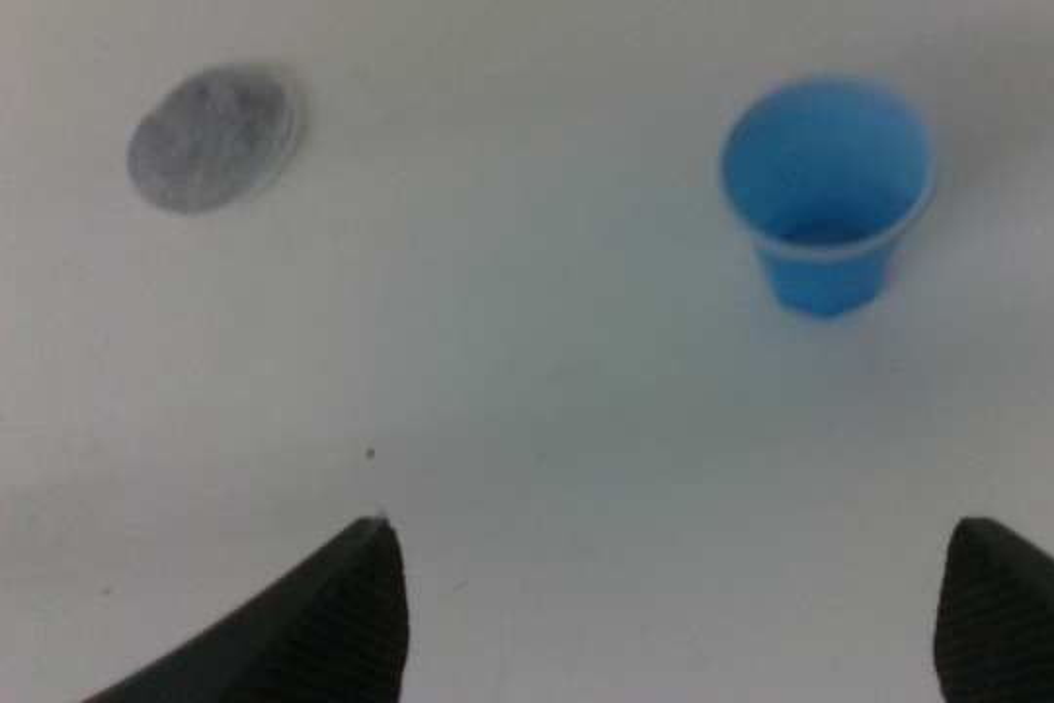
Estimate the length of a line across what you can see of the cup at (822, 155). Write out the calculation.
Real size ≈ 7.6 cm
Edge pixels: (788, 86), (883, 276)
Size in pixels = √((883 − 788)² + (276 − 86)²) = 212 px
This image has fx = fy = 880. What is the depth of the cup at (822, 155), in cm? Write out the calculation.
Depth = focal length × real size ÷ size in pixels = 880 × 7.6 ÷ 212 = 31.5 cm
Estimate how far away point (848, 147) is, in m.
0.316
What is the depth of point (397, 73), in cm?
44.9
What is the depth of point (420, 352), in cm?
38.2
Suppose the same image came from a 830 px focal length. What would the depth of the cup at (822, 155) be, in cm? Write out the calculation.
Depth = focal length × real size ÷ size in pixels = 830 × 7.6 ÷ 212 = 29.8 cm
